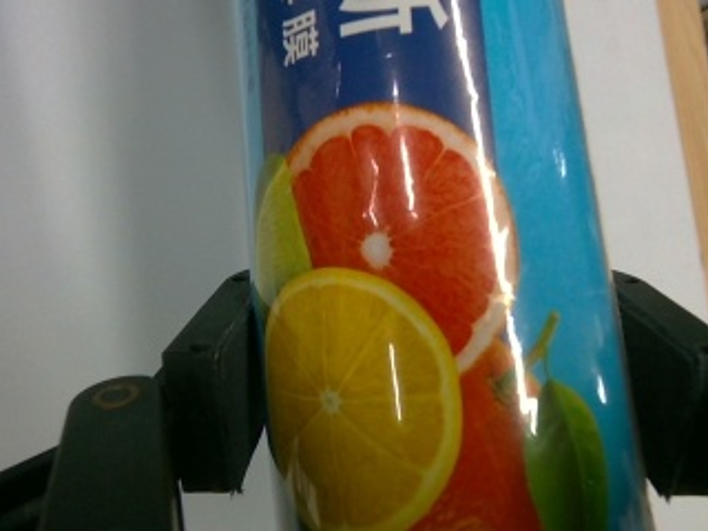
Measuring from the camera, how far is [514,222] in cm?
6.8

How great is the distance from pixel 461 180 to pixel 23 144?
17.1 cm

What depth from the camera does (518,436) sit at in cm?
6.4

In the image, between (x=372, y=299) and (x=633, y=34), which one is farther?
(x=633, y=34)

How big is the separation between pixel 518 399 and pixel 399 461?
0.018 meters

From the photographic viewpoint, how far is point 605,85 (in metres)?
0.299

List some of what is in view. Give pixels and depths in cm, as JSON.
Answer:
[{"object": "roll", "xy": [405, 332], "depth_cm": 6.7}]

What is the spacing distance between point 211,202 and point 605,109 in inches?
9.88

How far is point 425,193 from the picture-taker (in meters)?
0.068

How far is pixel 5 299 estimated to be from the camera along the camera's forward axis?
16.9 centimetres

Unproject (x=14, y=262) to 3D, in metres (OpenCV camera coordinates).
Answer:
(-0.115, -0.001, 0.171)

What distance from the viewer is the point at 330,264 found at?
0.233 ft

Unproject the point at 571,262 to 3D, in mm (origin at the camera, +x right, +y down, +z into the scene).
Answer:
(33, -1, 70)

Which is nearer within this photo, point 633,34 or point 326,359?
point 326,359

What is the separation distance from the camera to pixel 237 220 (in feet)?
0.661

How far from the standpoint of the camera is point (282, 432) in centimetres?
7.4

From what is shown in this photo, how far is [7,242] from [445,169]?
166mm
